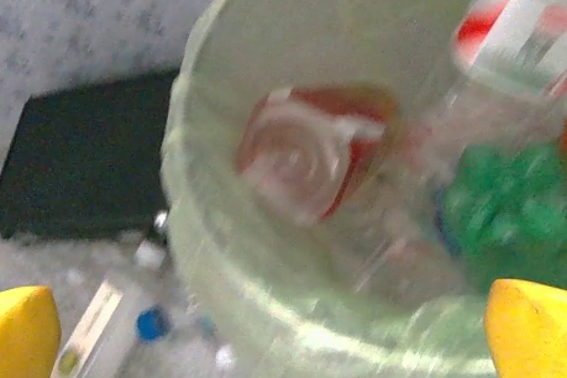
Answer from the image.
Which half of the photo would a careless crop have to discard to lose the red-and-white label @ (544, 12), left or right?
A. left
B. right
B

If this image were rotated 180 degrees, on which side of the orange-brown bottle @ (309, 148) would the green bottle @ (519, 210) be, right or left?
A. right
B. left
B

After the wrist spins the camera 180 degrees about its viewing axis, where does the green bottle @ (519, 210) appear, right or left?
A. right
B. left
B

As the camera sees it, on which side, right or left, is the orange-brown bottle @ (309, 148) free to be touched without a sideways swipe also catching the red-and-white label @ (544, 12)?
A. left
B. right
A

Measuring distance in pixels from the image's bottom edge, which of the red-and-white label @ (544, 12) or the green bottle @ (519, 210) is farther?
A. the red-and-white label
B. the green bottle
A

